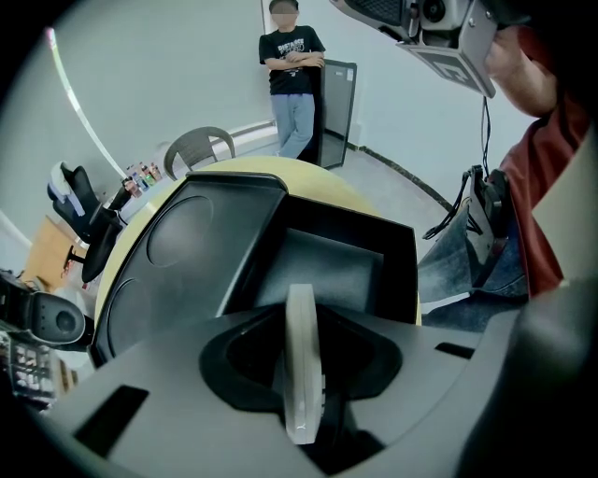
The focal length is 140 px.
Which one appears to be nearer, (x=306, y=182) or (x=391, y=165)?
(x=306, y=182)

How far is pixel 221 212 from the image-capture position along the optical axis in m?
0.11

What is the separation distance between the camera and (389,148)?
149.2 cm

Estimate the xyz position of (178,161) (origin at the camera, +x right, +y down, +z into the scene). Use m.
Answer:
(-1.370, -0.852, 1.222)

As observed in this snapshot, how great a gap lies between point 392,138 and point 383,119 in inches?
11.02

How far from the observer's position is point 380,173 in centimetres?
152.2

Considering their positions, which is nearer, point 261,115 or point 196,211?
point 196,211

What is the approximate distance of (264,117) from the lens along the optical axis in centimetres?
159.7

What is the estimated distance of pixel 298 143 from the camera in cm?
127.1

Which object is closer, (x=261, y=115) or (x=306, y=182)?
(x=306, y=182)

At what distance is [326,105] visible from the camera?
1002 mm

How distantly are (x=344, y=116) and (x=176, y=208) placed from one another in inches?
67.77

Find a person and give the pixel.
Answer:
(293, 85)

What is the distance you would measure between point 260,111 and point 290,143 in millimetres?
860

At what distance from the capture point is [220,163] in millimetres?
311

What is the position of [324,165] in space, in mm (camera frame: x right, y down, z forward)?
(312, -826, 1540)

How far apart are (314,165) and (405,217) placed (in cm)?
128.6

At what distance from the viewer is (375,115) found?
4.581 feet
